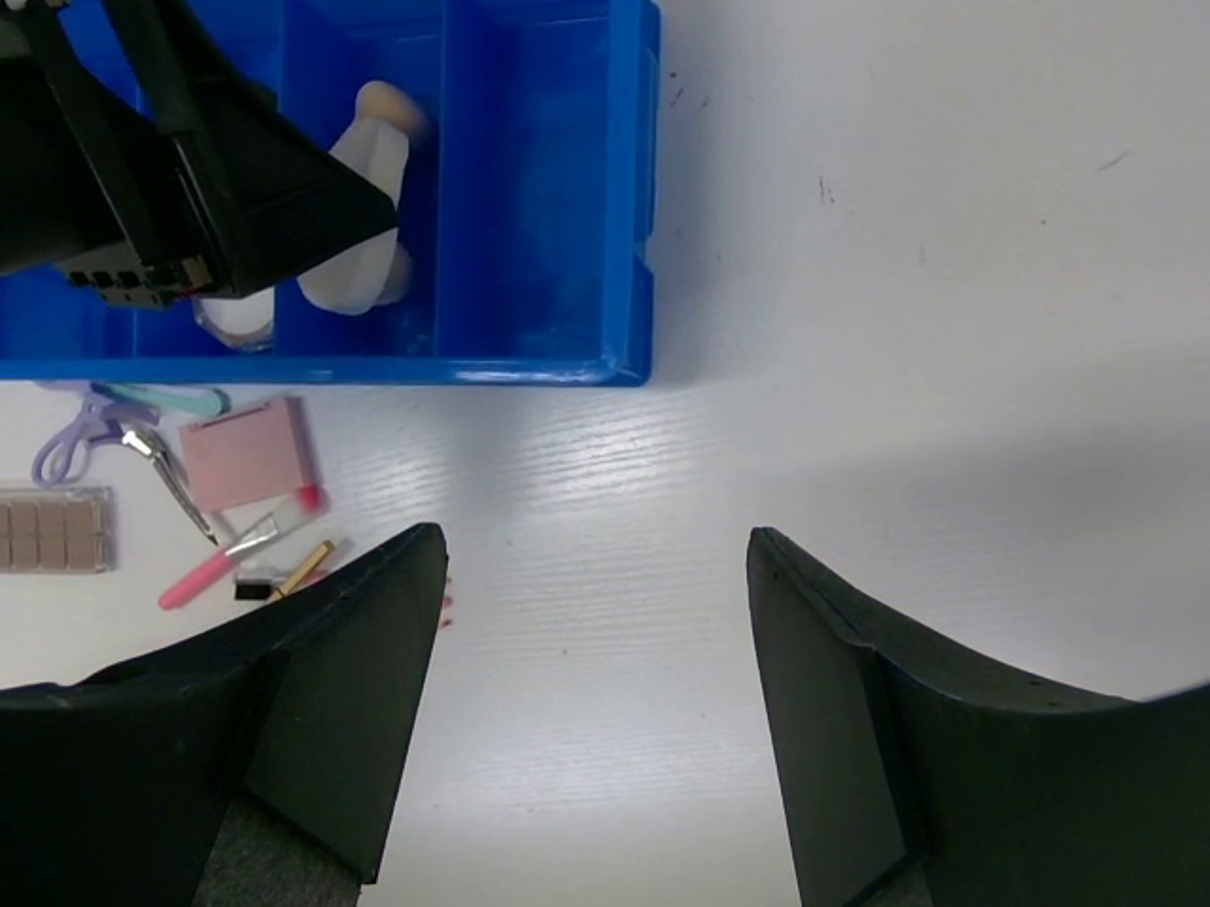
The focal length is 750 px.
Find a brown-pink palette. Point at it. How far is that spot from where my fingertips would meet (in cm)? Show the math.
Where the fingertips would meet: at (592, 543), depth ≈ 14.9 cm
Brown-pink palette: at (53, 530), depth ≈ 44.4 cm
Forward = object depth - fingertip depth = 44.4 - 14.9 = 29.5 cm
Right of the fingertips ≈ -33.8 cm
Down from the fingertips ≈ 3.1 cm
Straight-line distance = √(forward² + right² + down²) = √(29.5² + (-33.8)² + 3.1²) = 45.0 cm
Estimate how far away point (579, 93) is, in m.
0.372
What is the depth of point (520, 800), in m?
0.386
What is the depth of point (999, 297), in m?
0.331
